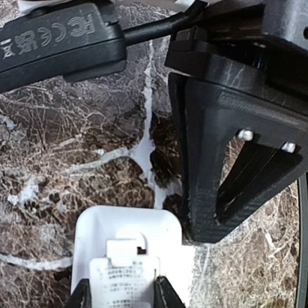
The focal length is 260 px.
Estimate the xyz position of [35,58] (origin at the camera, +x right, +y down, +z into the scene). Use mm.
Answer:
(-35, -29, 67)

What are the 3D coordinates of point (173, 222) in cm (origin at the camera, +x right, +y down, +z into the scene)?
(0.9, 3.2, 11.7)

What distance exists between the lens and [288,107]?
0.079m

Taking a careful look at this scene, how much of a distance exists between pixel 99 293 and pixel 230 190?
0.077m

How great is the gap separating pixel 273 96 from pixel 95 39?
5.8 centimetres

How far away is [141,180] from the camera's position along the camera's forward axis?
0.458 feet

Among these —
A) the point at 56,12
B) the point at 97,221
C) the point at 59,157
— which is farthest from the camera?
the point at 59,157

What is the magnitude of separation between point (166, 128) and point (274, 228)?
9.2cm

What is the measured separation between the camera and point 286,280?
133 mm

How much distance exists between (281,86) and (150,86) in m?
0.105

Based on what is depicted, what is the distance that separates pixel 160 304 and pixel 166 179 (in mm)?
74

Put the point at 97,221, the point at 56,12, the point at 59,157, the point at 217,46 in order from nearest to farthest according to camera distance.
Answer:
1. the point at 56,12
2. the point at 217,46
3. the point at 97,221
4. the point at 59,157

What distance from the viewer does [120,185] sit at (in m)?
0.136

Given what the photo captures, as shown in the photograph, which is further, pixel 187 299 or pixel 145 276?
pixel 187 299

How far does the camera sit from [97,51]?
0.071 meters

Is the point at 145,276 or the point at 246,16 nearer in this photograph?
the point at 246,16

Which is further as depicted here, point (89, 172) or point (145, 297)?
point (89, 172)

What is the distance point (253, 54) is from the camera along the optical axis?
7.5 centimetres

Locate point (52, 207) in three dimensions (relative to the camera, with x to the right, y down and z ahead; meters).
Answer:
(-0.052, 0.028, 0.123)

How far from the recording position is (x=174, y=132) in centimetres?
15.7

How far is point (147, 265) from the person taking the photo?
9.1 cm

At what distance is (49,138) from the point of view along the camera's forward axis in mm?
137

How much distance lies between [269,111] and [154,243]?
72 mm
